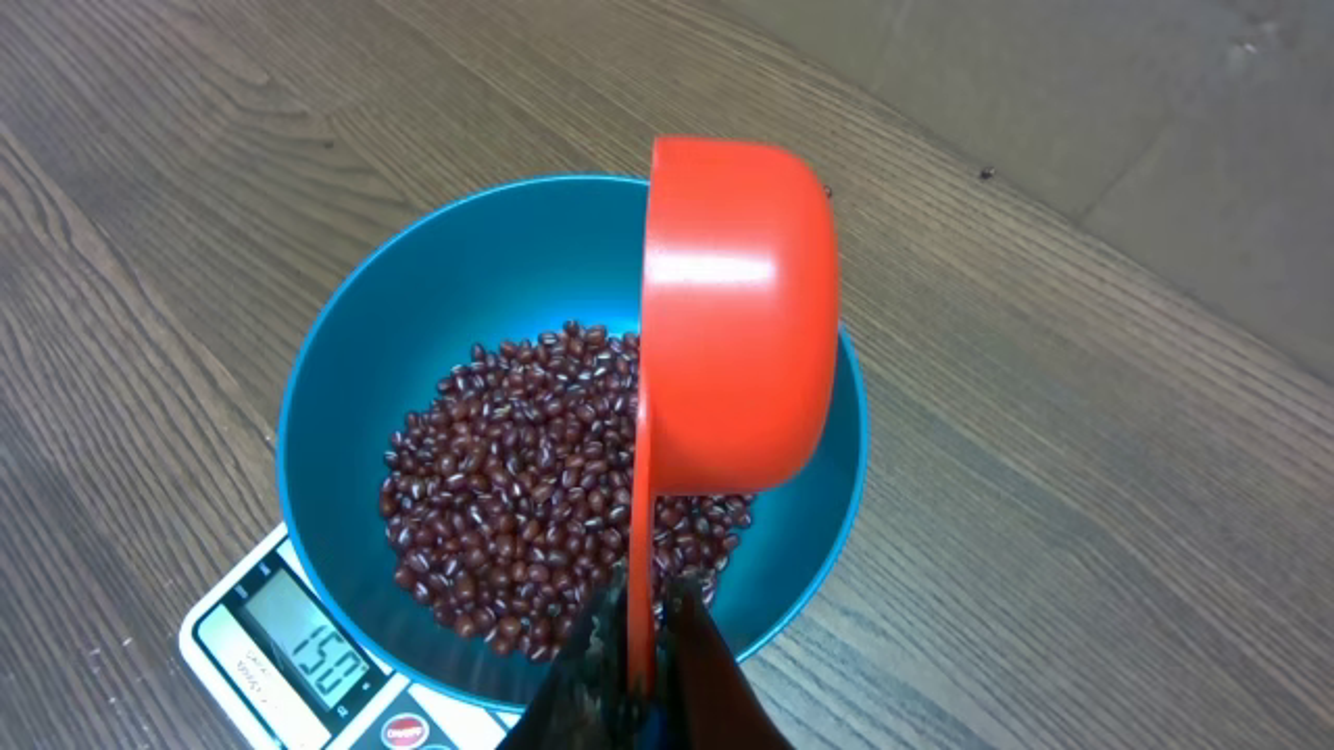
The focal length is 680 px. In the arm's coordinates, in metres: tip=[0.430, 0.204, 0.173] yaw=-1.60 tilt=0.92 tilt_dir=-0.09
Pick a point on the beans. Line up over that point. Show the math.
Beans: pixel (501, 501)
Spot straight below the gripper: (625, 690)
Gap right in the image ≈ -0.044 m
Gap up in the image ≈ 0.053 m
Image right, in the arm's axes = (cos(yaw), sin(yaw)) = (cos(-1.60), sin(-1.60)) = (-0.029, -1.000)
Image up, in the arm's axes = (-sin(yaw), cos(yaw)) = (1.000, -0.029)
Move = gap right × image right + gap up × image up = -0.044 × (-0.029, -1.000) + 0.053 × (1.000, -0.029) = (0.054, 0.042) m
Goal = tip + move = (0.430, 0.204) + (0.054, 0.042) = (0.484, 0.246) m
Distance to move = √(0.054² + 0.042²) = 0.068 m
Lined up already (within 0.02 m)? 0.068 ≥ 0.02, so no
